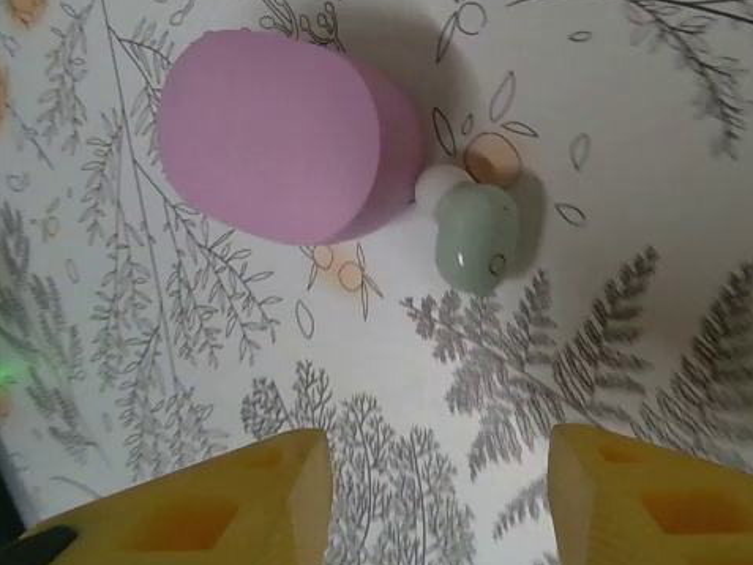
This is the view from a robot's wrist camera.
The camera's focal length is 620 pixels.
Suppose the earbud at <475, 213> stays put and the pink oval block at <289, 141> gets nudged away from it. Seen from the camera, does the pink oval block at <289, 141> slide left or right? left
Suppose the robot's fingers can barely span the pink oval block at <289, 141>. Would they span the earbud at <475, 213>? yes
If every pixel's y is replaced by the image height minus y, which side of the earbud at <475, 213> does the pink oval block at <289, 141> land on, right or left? left
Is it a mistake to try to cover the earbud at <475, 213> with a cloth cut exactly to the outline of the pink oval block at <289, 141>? no
